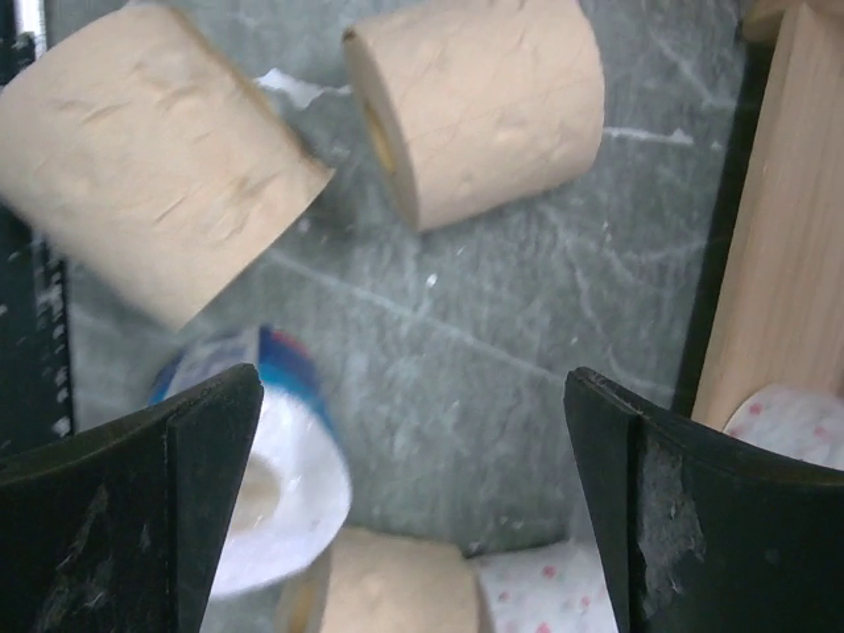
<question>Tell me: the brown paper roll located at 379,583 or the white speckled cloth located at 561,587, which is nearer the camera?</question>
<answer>The brown paper roll.</answer>
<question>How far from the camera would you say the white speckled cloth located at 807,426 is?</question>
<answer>About 34.9 cm.</answer>
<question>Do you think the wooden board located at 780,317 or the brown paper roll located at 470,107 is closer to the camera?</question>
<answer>The brown paper roll.</answer>
